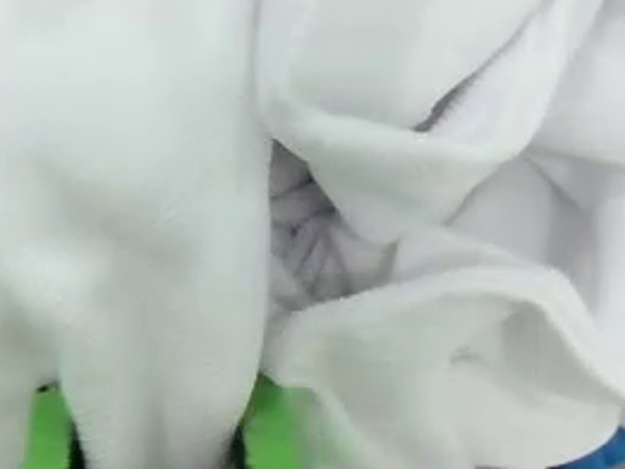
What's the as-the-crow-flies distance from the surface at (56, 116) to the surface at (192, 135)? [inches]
roughly 0.8 inches
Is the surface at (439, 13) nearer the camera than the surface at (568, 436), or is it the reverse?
The nearer one is the surface at (439, 13).
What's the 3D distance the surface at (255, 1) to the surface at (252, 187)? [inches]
That's roughly 1.1 inches.
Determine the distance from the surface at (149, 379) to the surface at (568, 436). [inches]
It comes to 2.9 inches.
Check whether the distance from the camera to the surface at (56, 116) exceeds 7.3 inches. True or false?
False.
